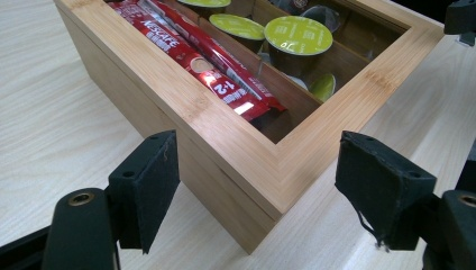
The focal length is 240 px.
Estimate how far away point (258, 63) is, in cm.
17.6
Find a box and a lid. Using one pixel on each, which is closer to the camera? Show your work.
Box: at (252, 167), depth ≈ 10.9 cm
Lid: at (300, 36), depth ≈ 18.6 cm
Compare the depths: 10.9 < 18.6
Closer: box
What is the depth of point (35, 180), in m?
0.181
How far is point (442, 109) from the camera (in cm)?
28.1
